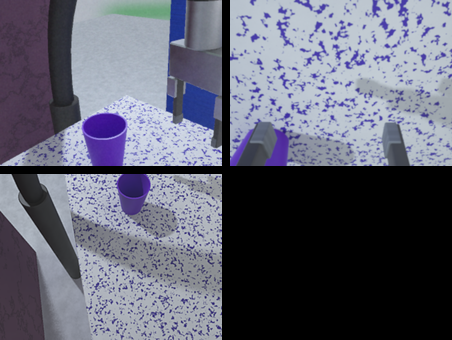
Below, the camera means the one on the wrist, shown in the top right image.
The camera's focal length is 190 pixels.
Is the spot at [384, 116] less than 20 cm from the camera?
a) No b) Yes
a
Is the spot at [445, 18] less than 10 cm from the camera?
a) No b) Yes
a
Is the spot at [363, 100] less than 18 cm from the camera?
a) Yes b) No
b
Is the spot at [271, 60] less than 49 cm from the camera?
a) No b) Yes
b
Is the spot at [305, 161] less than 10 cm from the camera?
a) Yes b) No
b
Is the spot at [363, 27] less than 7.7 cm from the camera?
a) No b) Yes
a
